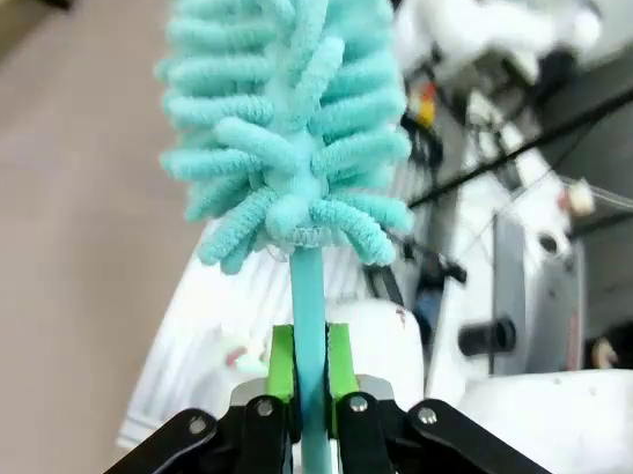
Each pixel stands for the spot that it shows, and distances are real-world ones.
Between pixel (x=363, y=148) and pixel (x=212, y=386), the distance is 0.588 meters.
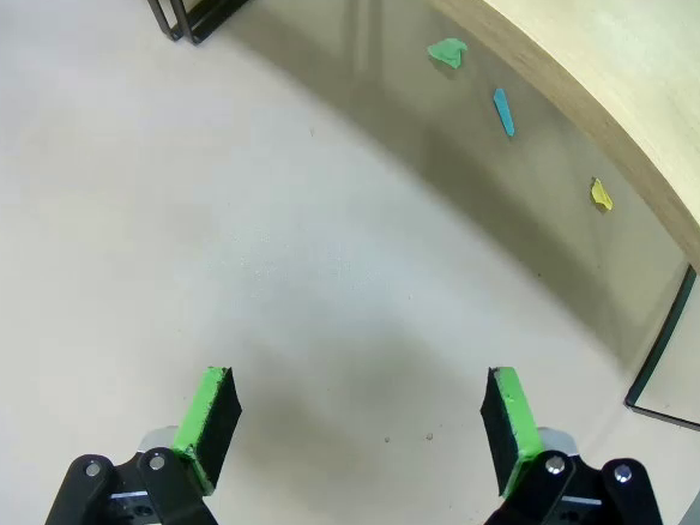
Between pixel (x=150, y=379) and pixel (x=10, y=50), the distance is 0.267 meters.
